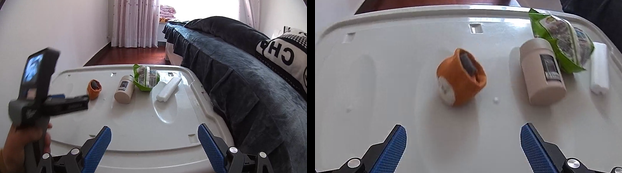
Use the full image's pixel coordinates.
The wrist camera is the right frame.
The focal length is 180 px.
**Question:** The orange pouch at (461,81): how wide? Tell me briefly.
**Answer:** Close to 57 millimeters.

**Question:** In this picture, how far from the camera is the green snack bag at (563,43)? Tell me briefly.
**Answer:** I'd estimate 227 millimeters.

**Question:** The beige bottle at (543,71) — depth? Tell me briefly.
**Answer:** It's about 188 millimeters away.

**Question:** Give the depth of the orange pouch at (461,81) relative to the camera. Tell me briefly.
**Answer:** The orange pouch at (461,81) sits about 175 millimeters away.

